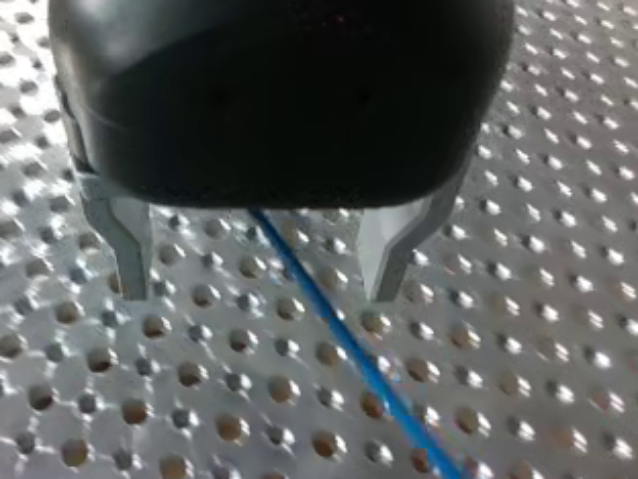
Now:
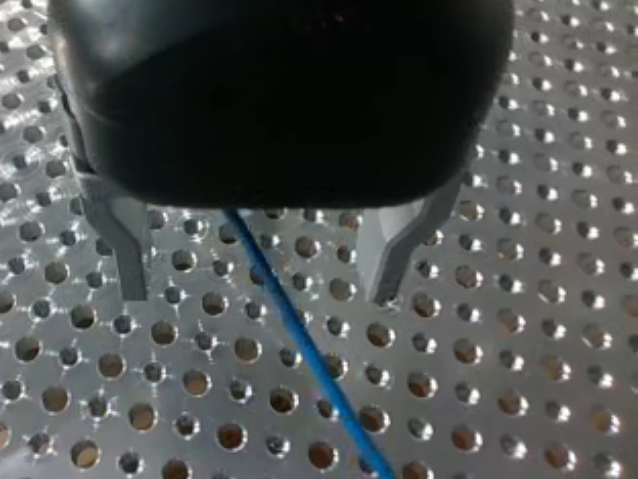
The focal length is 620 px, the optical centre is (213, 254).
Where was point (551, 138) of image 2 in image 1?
[603, 197]
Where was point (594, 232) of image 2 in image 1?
out of view
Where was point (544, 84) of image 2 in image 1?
[586, 143]
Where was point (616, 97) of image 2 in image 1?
out of view
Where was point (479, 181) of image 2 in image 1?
[540, 244]
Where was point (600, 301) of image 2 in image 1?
out of view
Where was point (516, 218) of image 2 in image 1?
[585, 282]
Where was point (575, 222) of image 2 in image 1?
out of view
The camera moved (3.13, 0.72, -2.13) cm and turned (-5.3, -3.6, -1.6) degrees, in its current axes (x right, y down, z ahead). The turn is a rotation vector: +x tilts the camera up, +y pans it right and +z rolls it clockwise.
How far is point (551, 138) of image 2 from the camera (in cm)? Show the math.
Same point in image 1: (603, 197)
Lens distortion: small
With the camera's turn undone = (603, 197) rotated by (5.3, 3.6, 1.6) degrees = (667, 147)
Parallax in x = 667 - 551 = 116 px
Pixels from centre = 667 - 213 = 454 px
Depth = (focal length * move right - pixels from centre * move ahead) / parallax = (620 * 3.13 - 454 * (-2.13)) / 116 = (1940.6 - (-967.02)) / 116 = 2907.62 / 116 = 25.1 cm
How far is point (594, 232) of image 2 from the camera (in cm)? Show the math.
Same point in image 1: out of view, so can't triangulate
Depth ≈ 22.8 cm
